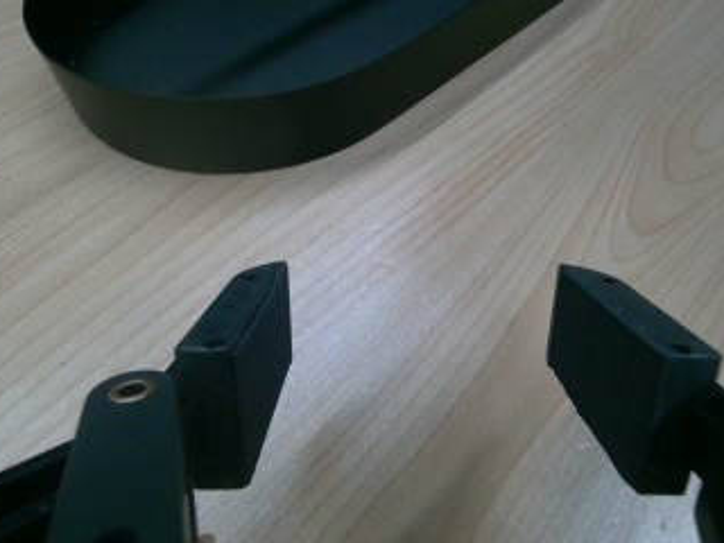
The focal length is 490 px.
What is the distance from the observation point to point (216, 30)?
0.730 feet

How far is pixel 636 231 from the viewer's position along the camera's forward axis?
156mm

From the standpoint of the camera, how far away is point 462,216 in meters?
0.161

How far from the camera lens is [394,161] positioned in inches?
6.91

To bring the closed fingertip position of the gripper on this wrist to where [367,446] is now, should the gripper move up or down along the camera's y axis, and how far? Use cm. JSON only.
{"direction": "down", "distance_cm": 3.5}

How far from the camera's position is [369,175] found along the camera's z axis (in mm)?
172

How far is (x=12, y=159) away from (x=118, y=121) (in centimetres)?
4.9

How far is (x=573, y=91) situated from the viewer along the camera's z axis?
7.77 inches

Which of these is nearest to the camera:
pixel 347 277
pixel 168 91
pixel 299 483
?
pixel 299 483

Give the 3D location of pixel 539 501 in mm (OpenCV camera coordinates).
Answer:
(41, 53, 112)

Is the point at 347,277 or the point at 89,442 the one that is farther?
the point at 347,277

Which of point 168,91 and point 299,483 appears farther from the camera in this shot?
point 168,91

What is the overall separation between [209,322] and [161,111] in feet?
0.342

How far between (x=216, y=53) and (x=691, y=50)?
0.209 meters

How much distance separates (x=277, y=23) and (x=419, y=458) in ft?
0.649

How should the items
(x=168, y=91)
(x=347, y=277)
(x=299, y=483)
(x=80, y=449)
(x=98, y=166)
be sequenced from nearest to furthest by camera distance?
(x=80, y=449) → (x=299, y=483) → (x=347, y=277) → (x=98, y=166) → (x=168, y=91)

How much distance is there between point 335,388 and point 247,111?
8.8cm

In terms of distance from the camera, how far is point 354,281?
0.147m

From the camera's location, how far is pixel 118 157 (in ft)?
0.591

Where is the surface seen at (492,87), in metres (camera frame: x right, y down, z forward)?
(0.053, -0.076, 0.200)

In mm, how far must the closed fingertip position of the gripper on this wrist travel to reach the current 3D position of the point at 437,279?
36

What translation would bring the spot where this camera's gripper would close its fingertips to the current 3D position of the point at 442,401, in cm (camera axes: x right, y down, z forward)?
(0.8, 2.6, 1.3)

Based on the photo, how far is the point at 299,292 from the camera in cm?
14.5

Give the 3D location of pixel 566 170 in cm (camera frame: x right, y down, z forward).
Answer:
(7.3, -3.6, 17.2)

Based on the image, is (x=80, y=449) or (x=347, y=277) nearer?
(x=80, y=449)

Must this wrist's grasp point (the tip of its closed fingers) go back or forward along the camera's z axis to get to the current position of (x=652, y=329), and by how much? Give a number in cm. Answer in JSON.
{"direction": "back", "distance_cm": 4.4}
